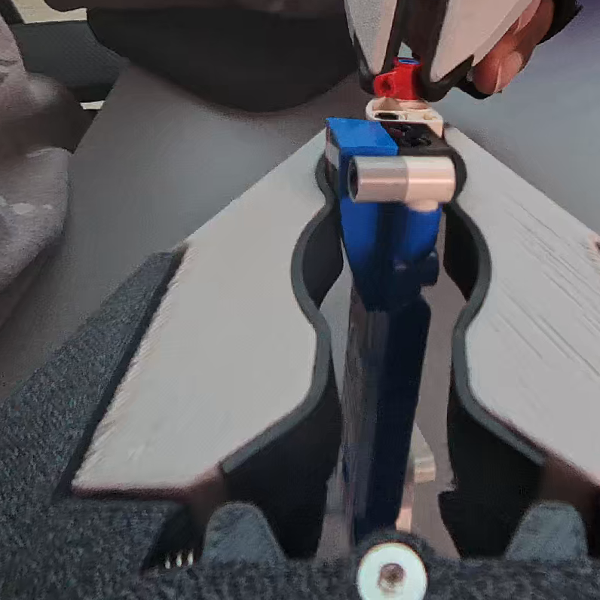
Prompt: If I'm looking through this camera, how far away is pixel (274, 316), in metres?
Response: 0.086 meters

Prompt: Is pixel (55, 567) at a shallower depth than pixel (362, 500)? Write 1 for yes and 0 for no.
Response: 1

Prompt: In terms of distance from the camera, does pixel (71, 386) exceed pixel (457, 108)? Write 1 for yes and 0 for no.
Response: 0

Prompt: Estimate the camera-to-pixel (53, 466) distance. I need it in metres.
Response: 0.074 meters

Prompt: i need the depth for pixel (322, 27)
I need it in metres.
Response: 0.326 meters

